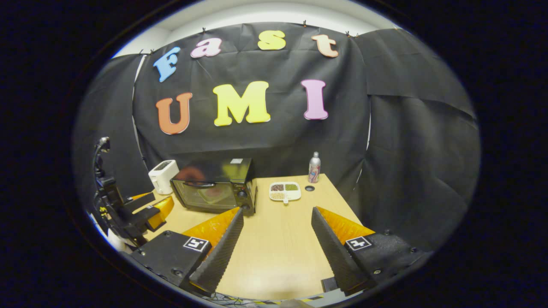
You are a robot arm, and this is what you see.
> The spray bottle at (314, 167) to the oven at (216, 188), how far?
Roughly 50.2 cm.
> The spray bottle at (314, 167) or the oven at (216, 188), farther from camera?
I'd go with the spray bottle.
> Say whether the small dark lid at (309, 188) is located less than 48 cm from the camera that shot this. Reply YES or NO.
NO
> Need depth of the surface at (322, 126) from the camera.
Estimated at 85.4 cm.
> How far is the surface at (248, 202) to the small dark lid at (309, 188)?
Looks like 34.8 cm.
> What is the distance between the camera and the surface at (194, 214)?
Its depth is about 50.0 cm.
